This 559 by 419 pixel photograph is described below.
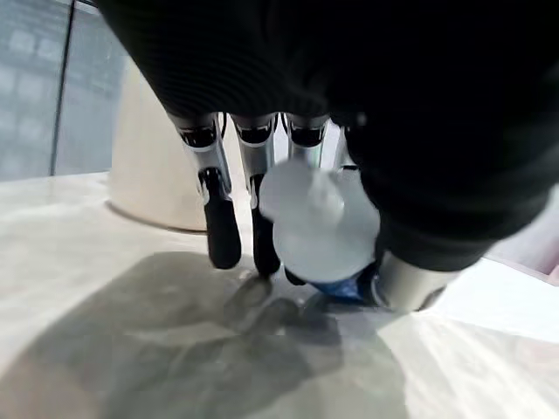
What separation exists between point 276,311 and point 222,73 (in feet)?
0.406

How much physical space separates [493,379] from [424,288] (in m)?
0.094

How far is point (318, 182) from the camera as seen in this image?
104 mm

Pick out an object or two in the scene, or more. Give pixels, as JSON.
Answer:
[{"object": "white cap", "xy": [318, 223]}]

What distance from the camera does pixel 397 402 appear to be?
0.111m

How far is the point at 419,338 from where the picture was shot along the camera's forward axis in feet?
0.513

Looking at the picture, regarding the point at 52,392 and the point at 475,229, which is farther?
the point at 52,392

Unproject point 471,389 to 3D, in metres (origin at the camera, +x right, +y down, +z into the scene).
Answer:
(0.087, 0.077, 0.127)

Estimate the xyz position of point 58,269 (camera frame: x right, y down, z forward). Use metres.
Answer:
(-0.121, 0.023, 0.146)

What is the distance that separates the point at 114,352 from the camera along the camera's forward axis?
0.102 metres

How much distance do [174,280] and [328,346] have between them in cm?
9.4

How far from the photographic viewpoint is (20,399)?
0.252ft

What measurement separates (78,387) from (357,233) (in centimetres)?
10.4

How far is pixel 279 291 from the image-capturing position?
0.555ft

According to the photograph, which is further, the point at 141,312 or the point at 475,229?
the point at 141,312

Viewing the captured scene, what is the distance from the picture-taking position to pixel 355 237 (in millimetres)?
101

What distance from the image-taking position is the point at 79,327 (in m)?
0.110

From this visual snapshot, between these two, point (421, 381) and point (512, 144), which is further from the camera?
point (421, 381)
